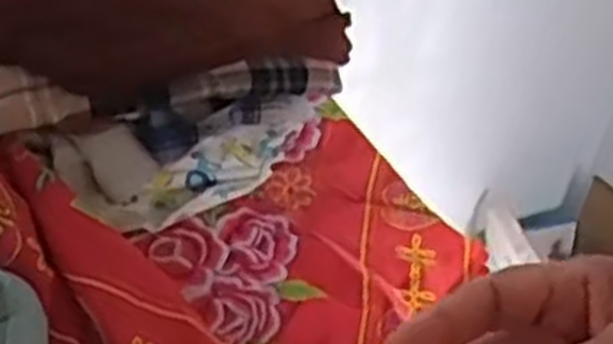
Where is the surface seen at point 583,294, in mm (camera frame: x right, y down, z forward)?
(99, 44, 378)

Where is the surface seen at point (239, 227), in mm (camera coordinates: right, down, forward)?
(-55, 45, 844)

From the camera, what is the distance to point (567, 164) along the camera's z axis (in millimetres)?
1597

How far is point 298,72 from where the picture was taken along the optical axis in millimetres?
843

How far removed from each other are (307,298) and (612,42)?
0.755 m

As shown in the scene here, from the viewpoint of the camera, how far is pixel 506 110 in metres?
1.526

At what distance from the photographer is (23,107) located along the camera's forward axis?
0.721 metres

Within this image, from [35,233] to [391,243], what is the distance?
29.8 cm

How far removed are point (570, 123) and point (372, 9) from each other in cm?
34.4

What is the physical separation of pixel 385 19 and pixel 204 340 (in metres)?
0.802

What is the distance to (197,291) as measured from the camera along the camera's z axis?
2.582 ft

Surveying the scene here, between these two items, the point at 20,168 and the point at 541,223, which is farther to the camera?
the point at 541,223

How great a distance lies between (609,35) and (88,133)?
82.3 centimetres

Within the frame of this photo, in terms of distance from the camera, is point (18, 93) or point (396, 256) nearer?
point (18, 93)

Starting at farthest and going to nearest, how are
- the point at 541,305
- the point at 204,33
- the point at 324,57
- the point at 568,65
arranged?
the point at 568,65 > the point at 324,57 > the point at 204,33 > the point at 541,305

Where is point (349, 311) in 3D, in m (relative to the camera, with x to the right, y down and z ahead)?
(0.032, 0.105, 0.784)

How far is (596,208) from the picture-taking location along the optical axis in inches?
63.79

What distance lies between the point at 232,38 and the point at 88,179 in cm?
16.2

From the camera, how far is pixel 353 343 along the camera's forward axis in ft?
2.485

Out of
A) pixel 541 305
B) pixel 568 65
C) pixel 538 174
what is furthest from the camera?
pixel 538 174

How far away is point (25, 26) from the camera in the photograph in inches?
29.06

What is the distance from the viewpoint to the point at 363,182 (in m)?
0.910

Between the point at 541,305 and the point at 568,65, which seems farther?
the point at 568,65
